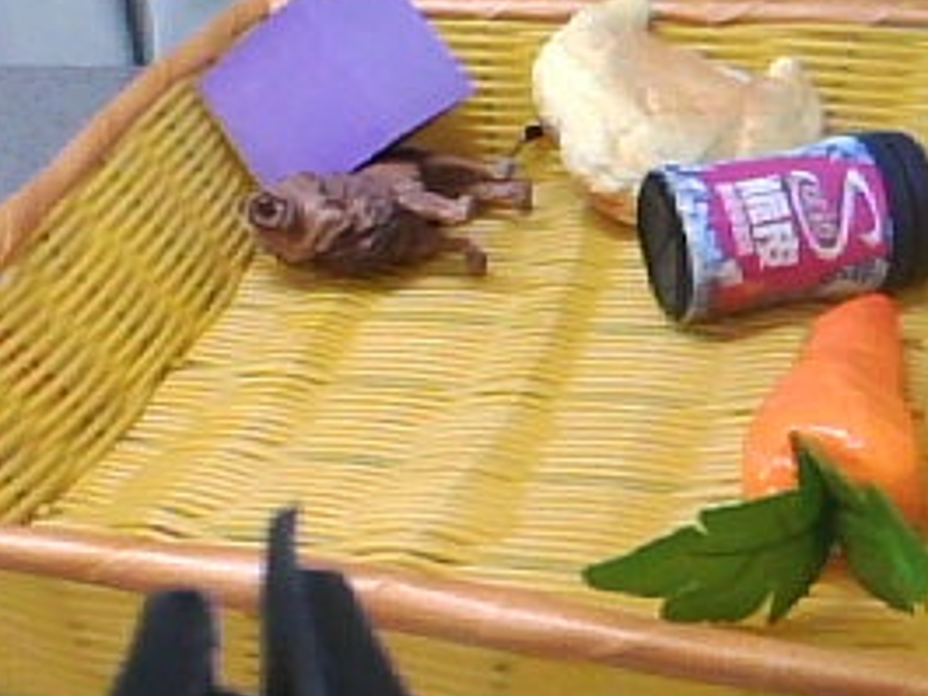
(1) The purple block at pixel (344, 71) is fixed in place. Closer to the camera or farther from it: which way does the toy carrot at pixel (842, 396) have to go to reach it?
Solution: farther
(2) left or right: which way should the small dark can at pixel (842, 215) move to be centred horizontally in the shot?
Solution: left
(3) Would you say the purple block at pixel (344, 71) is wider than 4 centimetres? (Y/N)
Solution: Y
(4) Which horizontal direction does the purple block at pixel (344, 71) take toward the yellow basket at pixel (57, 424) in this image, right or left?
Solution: left
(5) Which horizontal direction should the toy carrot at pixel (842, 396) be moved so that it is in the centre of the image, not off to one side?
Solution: left
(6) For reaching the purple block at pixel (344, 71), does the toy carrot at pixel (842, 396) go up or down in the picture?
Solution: up
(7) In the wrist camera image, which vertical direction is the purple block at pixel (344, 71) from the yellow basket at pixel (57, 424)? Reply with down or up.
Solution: up
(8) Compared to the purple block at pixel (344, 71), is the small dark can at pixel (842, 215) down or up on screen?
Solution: down
